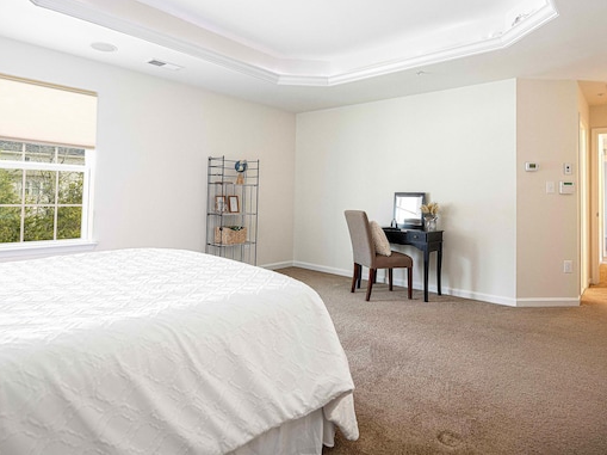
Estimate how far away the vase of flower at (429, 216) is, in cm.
468.4
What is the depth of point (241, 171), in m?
5.273
